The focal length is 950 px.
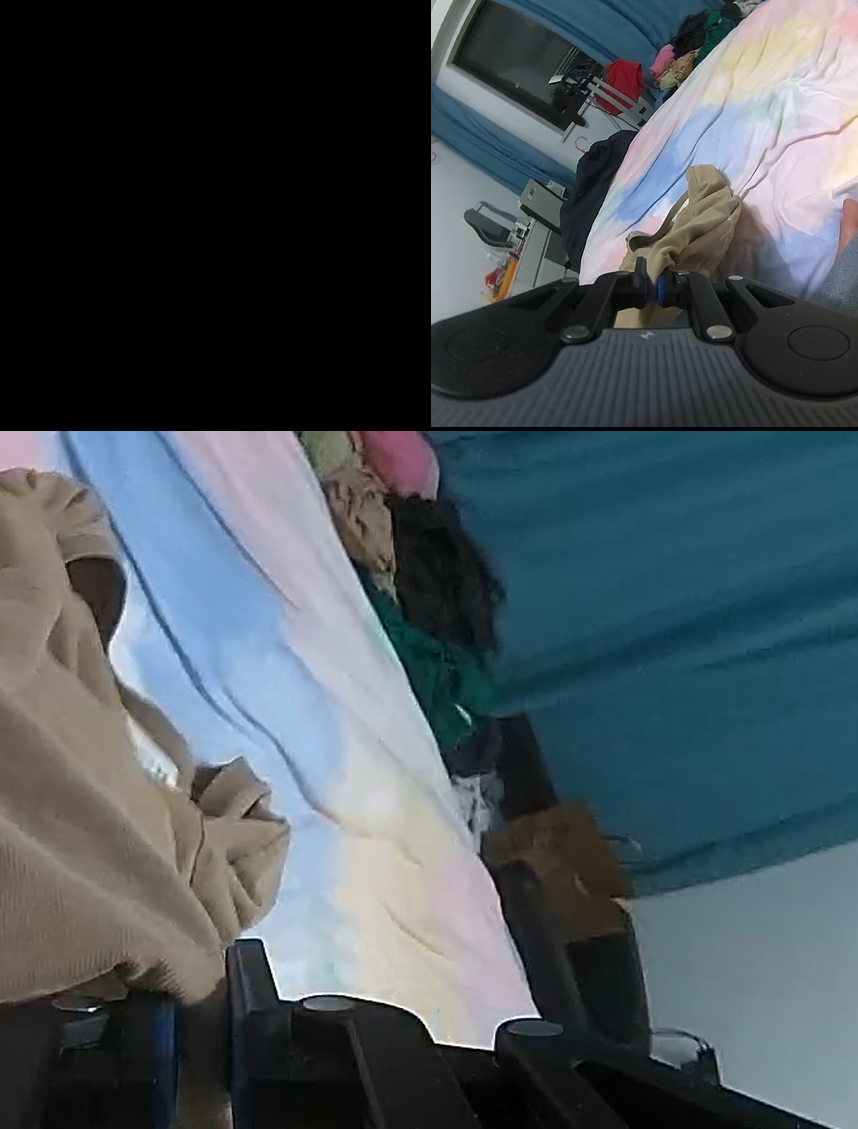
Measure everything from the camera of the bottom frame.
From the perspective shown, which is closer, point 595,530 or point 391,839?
point 391,839

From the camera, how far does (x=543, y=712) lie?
2.290 metres

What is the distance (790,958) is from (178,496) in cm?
201.7

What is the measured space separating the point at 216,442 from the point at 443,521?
109.5 centimetres

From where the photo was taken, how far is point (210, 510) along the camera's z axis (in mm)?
679

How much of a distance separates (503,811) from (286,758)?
5.281 feet

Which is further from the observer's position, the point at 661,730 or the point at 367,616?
the point at 661,730

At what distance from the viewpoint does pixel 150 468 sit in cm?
59.8

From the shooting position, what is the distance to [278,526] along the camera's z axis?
2.647ft

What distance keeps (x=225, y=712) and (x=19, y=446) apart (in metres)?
0.228

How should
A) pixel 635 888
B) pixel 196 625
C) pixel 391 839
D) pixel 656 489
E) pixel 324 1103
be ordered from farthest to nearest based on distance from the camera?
pixel 635 888 → pixel 656 489 → pixel 391 839 → pixel 196 625 → pixel 324 1103

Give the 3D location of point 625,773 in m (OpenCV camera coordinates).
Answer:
(0.497, -0.013, 2.391)

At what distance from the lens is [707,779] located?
2.397 meters

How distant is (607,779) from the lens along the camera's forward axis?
239.7 cm

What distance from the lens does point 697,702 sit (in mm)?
2271

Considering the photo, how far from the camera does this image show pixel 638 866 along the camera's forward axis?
2.551 m

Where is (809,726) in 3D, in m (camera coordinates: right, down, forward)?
(0.972, -0.121, 2.296)

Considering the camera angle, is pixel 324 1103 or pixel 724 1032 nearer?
pixel 324 1103

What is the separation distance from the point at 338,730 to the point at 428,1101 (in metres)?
0.732

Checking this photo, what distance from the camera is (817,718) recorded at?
228.4 cm

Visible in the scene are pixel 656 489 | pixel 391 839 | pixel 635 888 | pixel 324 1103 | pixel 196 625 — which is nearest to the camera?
pixel 324 1103

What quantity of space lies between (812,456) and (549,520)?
62.0cm

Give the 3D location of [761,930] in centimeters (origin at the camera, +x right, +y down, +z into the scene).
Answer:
(85.3, 37.7, 232.6)
